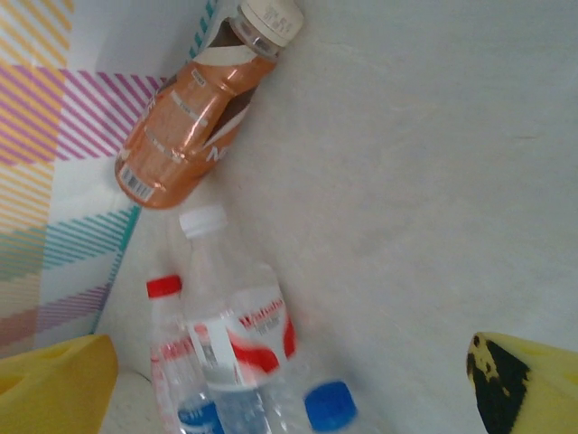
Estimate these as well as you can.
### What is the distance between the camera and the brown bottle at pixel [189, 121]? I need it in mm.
211 mm

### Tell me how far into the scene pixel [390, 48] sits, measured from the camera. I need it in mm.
173 mm

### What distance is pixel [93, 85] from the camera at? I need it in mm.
258 mm

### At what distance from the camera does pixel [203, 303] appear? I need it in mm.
229 mm

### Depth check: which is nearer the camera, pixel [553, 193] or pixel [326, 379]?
Pixel [553, 193]

